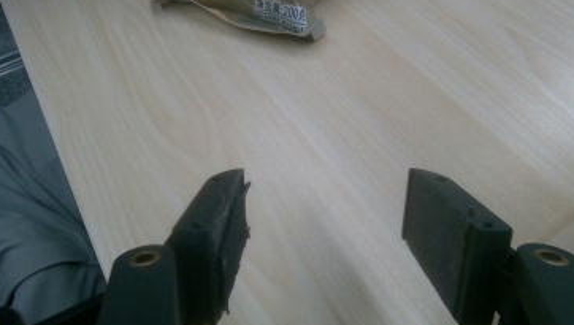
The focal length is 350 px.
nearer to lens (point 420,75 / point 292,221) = point 292,221
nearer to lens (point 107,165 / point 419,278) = point 419,278
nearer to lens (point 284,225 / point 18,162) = point 284,225
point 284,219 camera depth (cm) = 15.3
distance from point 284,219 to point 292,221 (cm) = 0.4
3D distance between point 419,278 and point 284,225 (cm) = 5.9
